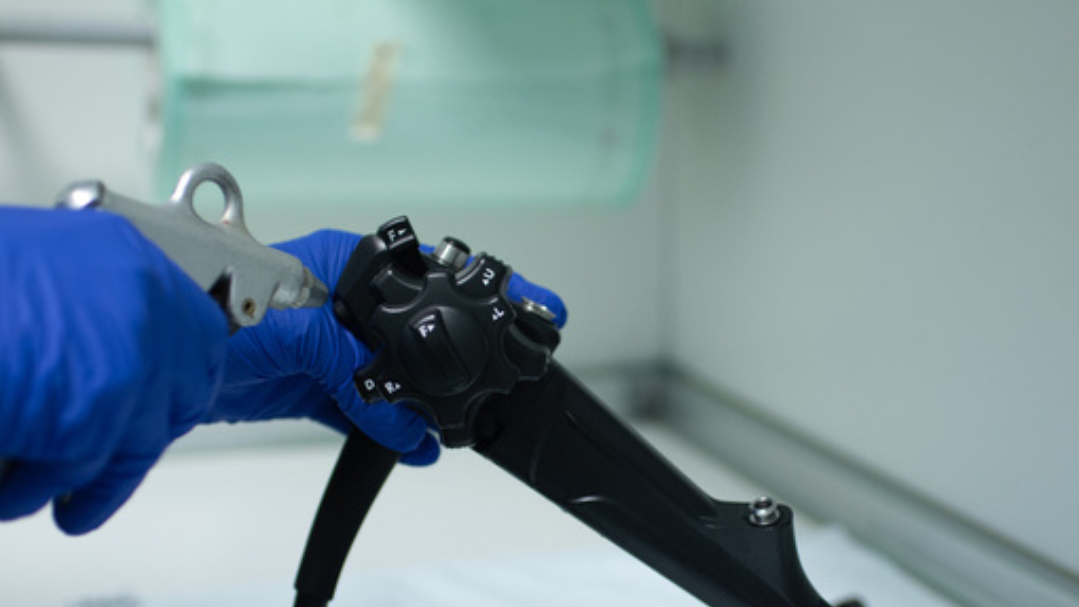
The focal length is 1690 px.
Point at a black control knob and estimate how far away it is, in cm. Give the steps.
Location: (439, 326)
Opposite edges: (350, 259), (515, 385)
Size in pixels = √((515 - 350)² + (385 - 259)²) = 208 px
Actual size ≈ 7.1 cm
Distance = focal length × actual size / size in pixels = 1690 × 7.1 / 208 = 57.7 cm
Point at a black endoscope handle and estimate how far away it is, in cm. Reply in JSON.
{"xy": [601, 460], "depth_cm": 61.6}
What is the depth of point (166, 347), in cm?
50.1
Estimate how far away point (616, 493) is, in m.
0.618
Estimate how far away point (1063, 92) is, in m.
0.766
